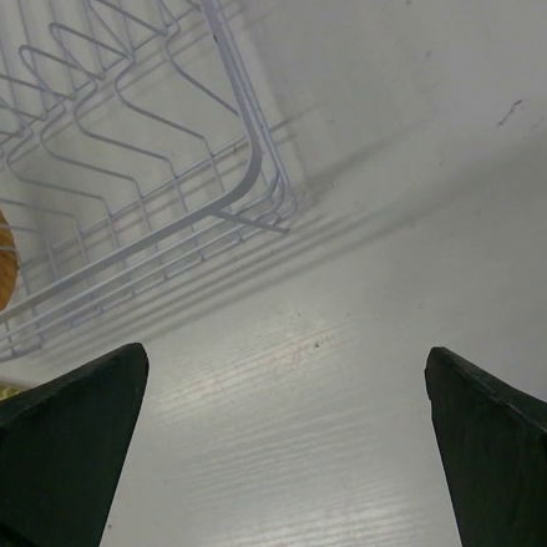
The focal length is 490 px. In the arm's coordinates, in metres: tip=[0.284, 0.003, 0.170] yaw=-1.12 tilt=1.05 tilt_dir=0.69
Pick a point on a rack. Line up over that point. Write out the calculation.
Rack: at (107, 118)
Spot straight below the gripper: (393, 358)
Gap right in the image ≈ -0.219 m
Gap up in the image ≈ 0.186 m
Image right, in the arm's axes = (cos(yaw), sin(yaw)) = (cos(-1.12), sin(-1.12)) = (0.436, -0.900)
Image up, in the arm's axes = (-sin(yaw), cos(yaw)) = (0.900, 0.436)
Move = gap right × image right + gap up × image up = -0.219 × (0.436, -0.900) + 0.186 × (0.900, 0.436) = (0.072, 0.278) m
New position = tip + move = (0.284, 0.003) + (0.072, 0.278) = (0.356, 0.281) m
Distance to move = √(0.072² + 0.278²) = 0.287 m
Lined up before moving (within 0.02 m)? 0.287 ≥ 0.02, so no
